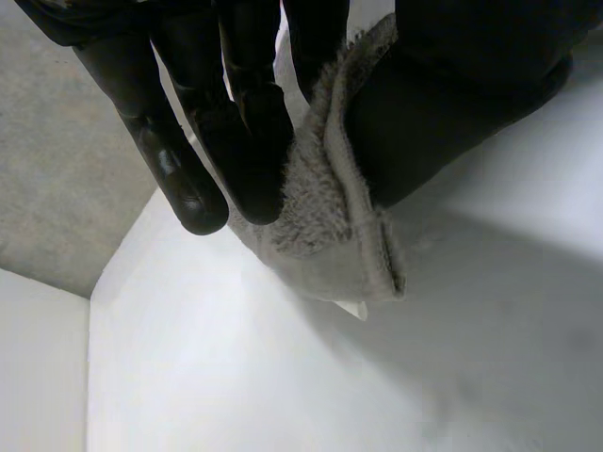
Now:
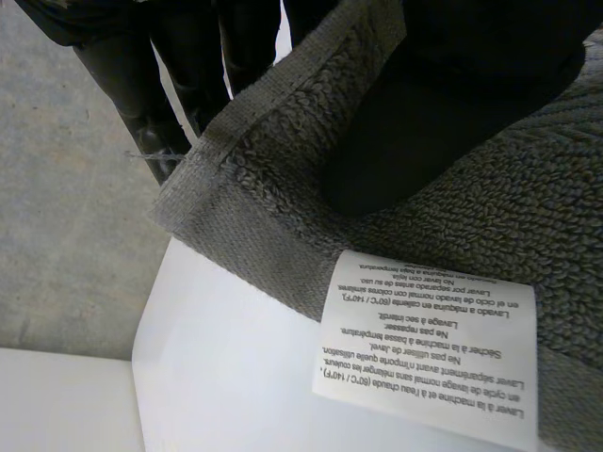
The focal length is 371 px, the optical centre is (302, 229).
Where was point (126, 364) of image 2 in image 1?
[86, 302]
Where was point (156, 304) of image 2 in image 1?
[124, 253]
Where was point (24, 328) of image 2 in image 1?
[1, 248]
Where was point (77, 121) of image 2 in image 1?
[90, 81]
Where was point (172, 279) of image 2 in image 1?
[143, 233]
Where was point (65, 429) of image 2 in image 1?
[23, 337]
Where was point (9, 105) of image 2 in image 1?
[34, 54]
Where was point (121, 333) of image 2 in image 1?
[86, 273]
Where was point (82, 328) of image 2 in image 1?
[53, 260]
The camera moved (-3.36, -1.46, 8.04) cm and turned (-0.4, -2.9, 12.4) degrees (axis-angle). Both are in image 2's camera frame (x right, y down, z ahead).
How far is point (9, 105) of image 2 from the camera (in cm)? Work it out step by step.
Match in image 1: (34, 54)
Lens distortion: small
Corrected for the turn = (34, 54) rotated by (0.4, 2.9, -12.4) degrees = (31, 115)
Shift in x = 31 − 9 = 22 px
Pixels from centre = 31 − 302 = -271 px
Depth = (focal length × move right − pixels from centre × move ahead) ÷ shift = (371 × (-3.36) − (-271) × 8.04) ÷ 22 = (-1246.56 − (-2178.84)) ÷ 22 = 932.28 ÷ 22 = 42.4 cm
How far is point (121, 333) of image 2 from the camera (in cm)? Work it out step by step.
Match in image 1: (86, 273)
Lens distortion: small
Corrected for the turn = (86, 273) rotated by (0.4, 2.9, -12.4) degrees = (124, 311)
Shift in y = 311 − 333 = -22 px
Pixels from centre = 311 − 229 = 82 px
Depth = (focal length × move down − pixels from centre × move ahead) ÷ shift = (371 × (-1.46) − 82 × 8.04) ÷ (-22) = (-541.66 − 659.28) ÷ (-22) = -1200.94 ÷ (-22) = 54.6 cm
